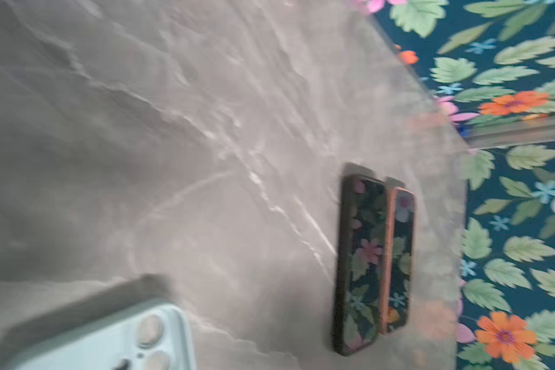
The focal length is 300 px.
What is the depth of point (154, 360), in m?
0.145
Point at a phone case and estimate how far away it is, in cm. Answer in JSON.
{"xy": [400, 209], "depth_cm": 32.7}
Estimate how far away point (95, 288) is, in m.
0.125
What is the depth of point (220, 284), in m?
0.172
